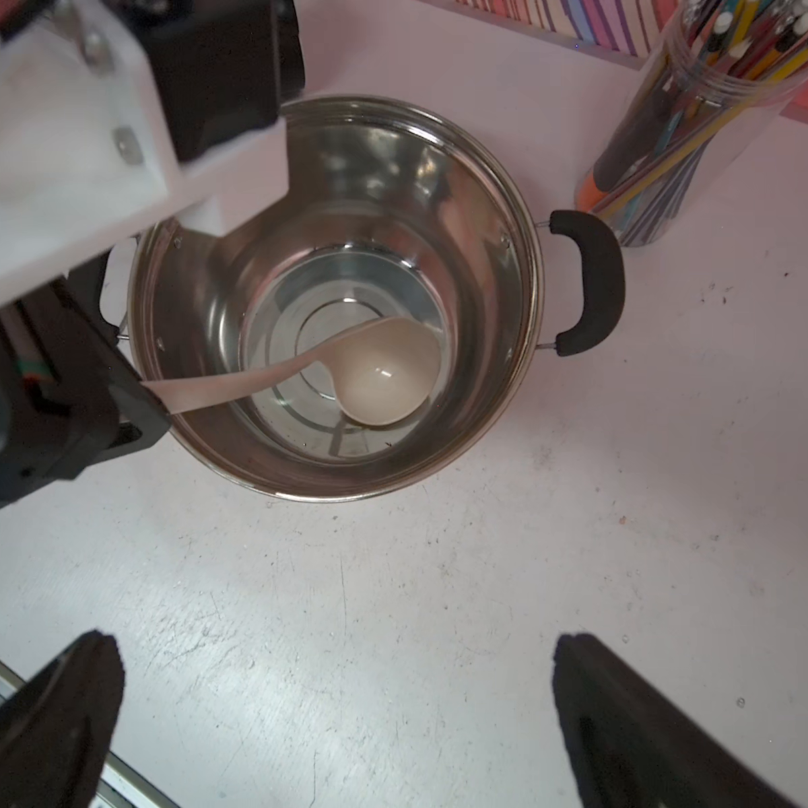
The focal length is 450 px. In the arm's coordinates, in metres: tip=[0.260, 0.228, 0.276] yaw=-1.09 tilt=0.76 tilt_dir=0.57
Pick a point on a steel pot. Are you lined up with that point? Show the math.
Steel pot: at (400, 225)
Where the gripper would land if lowered straight down: (374, 578)
Gap right in the image: about 0.024 m
Gap up in the image: about 0.263 m
Image right, in the arm's axes = (cos(yaw), sin(yaw)) = (cos(-1.09), sin(-1.09)) = (0.462, -0.887)
Image up, in the arm's axes = (-sin(yaw), cos(yaw)) = (0.887, 0.462)
Move = gap right * image right + gap up * image up = 0.024 * (0.462, -0.887) + 0.263 * (0.887, 0.462) = (0.244, 0.100) m
Goal = tip + move = (0.260, 0.228) + (0.244, 0.100) = (0.504, 0.328) m
Distance to move = sqrt(0.244^2 + 0.100^2) = 0.264 m
Lined up (within 0.02 m)? 0.264 >= 0.02, so no
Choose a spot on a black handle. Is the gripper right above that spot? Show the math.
Black handle: at (584, 228)
Where the gripper would land if lowered straight down: (374, 578)
Gap right in the image: about 0.130 m
Gap up in the image: about 0.194 m
Image right, in the arm's axes = (cos(yaw), sin(yaw)) = (cos(-1.09), sin(-1.09)) = (0.462, -0.887)
Image up, in the arm's axes = (-sin(yaw), cos(yaw)) = (0.887, 0.462)
Move = gap right * image right + gap up * image up = 0.130 * (0.462, -0.887) + 0.194 * (0.887, 0.462) = (0.232, -0.026) m
Goal = tip + move = (0.260, 0.228) + (0.232, -0.026) = (0.492, 0.202) m
Distance to move = sqrt(0.232^2 + (-0.026)^2) = 0.233 m
Lined up (within 0.02 m)? 0.233 >= 0.02, so no
